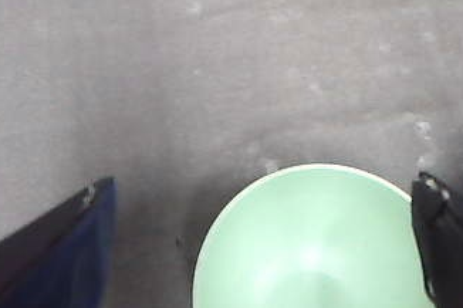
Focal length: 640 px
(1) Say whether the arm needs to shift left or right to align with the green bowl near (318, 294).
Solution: right
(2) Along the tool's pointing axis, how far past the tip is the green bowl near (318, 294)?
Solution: 217 millimeters
